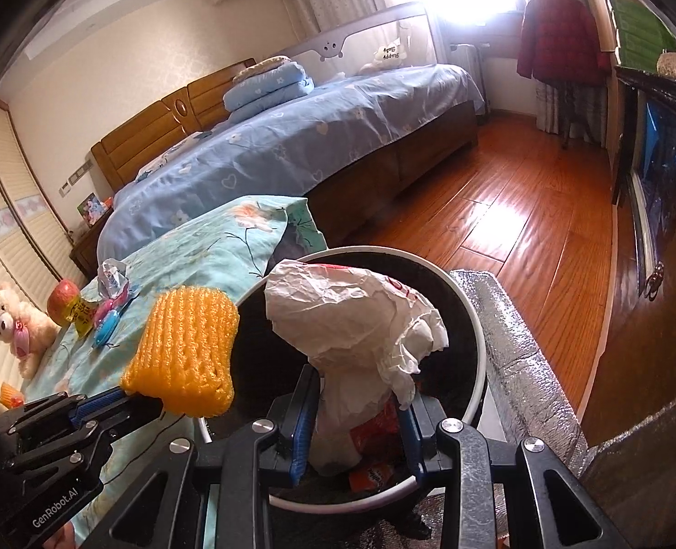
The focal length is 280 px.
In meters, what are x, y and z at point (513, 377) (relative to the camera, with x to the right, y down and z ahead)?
(0.245, 0.139, 0.319)

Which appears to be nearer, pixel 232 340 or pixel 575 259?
pixel 232 340

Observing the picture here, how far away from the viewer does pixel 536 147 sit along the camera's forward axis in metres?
1.267

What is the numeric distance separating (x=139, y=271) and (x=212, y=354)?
0.322m

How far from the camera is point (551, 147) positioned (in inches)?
48.55

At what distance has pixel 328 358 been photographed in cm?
10.5

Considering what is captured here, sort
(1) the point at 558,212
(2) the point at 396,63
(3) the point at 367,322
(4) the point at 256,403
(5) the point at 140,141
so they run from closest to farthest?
(3) the point at 367,322, (4) the point at 256,403, (1) the point at 558,212, (2) the point at 396,63, (5) the point at 140,141

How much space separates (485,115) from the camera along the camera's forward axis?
5.661ft

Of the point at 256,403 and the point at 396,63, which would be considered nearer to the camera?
the point at 256,403

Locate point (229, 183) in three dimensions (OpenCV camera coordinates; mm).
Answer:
(-257, -219, 612)

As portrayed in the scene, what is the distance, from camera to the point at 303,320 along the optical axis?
0.098m

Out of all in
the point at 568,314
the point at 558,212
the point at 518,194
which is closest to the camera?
the point at 568,314

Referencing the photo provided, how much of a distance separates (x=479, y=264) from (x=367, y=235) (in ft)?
1.376

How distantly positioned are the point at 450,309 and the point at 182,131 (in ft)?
8.814

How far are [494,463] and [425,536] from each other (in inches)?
5.12

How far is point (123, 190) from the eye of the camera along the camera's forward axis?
5.336 ft

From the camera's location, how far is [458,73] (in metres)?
1.063

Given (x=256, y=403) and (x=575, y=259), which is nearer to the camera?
(x=256, y=403)

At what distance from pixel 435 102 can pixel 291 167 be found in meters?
0.761

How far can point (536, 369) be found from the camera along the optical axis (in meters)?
0.303

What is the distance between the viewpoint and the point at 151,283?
291 mm

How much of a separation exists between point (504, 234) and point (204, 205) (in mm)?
904

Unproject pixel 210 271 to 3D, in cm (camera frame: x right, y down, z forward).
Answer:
(-12.5, -0.5, 25.6)
